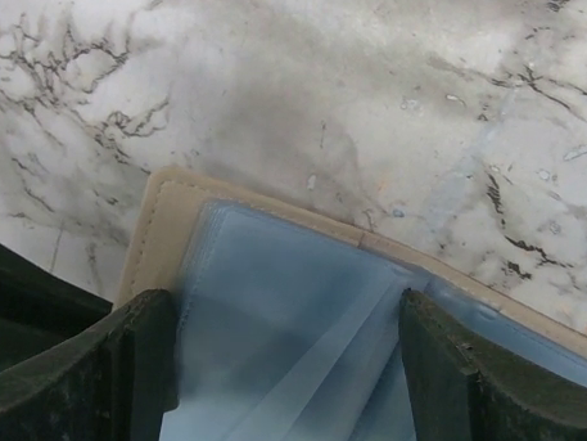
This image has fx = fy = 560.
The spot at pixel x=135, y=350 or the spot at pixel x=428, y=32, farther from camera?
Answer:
The spot at pixel x=428, y=32.
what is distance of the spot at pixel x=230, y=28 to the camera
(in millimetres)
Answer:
175 mm.
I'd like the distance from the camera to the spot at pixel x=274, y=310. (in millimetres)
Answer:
151 mm.
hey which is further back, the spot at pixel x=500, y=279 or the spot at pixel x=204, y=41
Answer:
The spot at pixel x=204, y=41.
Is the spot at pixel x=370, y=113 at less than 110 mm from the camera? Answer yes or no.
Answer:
No.
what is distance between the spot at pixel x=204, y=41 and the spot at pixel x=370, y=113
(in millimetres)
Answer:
61 mm.
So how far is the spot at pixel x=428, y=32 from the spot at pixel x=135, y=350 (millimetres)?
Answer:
109 mm.
